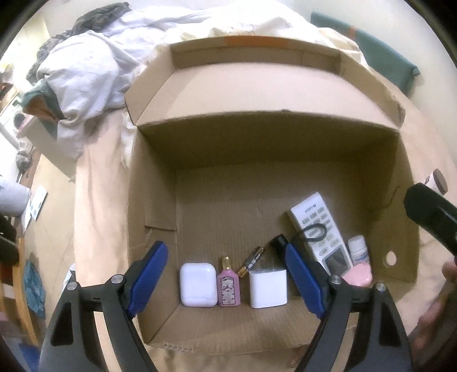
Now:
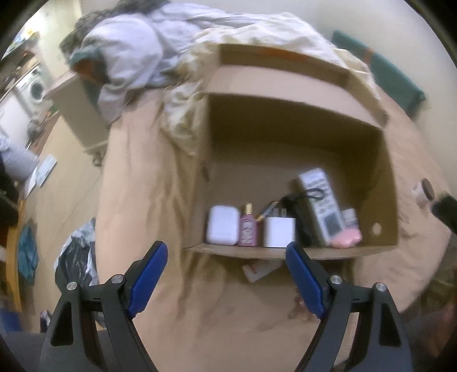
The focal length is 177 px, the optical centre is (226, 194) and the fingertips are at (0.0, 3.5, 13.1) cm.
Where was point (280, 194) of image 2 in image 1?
[267, 236]
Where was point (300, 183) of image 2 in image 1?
[294, 220]
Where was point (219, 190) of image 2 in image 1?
[189, 240]
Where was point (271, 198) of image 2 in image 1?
[256, 243]
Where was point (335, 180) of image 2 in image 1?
[339, 202]
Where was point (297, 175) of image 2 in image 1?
[289, 208]
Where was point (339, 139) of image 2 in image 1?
[341, 148]
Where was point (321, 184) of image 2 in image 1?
[321, 216]
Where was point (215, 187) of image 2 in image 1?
[184, 238]
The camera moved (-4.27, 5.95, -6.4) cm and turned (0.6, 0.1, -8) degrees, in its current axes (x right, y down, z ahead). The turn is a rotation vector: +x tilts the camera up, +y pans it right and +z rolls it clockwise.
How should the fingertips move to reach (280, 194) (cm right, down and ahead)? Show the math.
In image 1: (267, 236)
Lens distortion: small
Corrected for the turn = (267, 236) rotated by (-0.6, -0.1, 8) degrees = (260, 243)
Parallax in y = 243 - 194 = 49 px
Pixels from centre = 243 - 194 = 49 px
Depth = (focal length * move down - pixels from centre * move ahead) / parallax = (177 * 5.95 - 49 * (-6.4)) / 49 = (1053.15 - (-313.6)) / 49 = 1366.75 / 49 = 27.9 cm
Right of the camera ~ 8.7 cm
Down from the camera ~ -0.1 cm
Offset = (right, down, depth) - fingertips = (8.7, -0.1, 27.9) - (0.0, 3.5, 13.1) = (8.7, -3.6, 14.8) cm
Between the fingers? no
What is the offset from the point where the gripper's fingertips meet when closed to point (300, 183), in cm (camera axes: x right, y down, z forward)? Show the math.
In image 1: (294, 220)
Lens distortion: small
Corrected for the turn = (294, 220) rotated by (-0.6, -0.1, 8) degrees = (289, 231)
Parallax in y = 231 - 183 = 48 px
Pixels from centre = 231 - 194 = 37 px
Depth = (focal length * move down - pixels from centre * move ahead) / parallax = (177 * 5.95 - 37 * (-6.4)) / 48 = (1053.15 - (-236.8)) / 48 = 1289.95 / 48 = 26.9 cm
Right of the camera ~ 12.1 cm
Down from the camera ~ -1.8 cm
Offset = (right, down, depth) - fingertips = (12.1, -1.8, 26.9) - (0.0, 3.5, 13.1) = (12.1, -5.3, 13.8) cm
Between the fingers? no
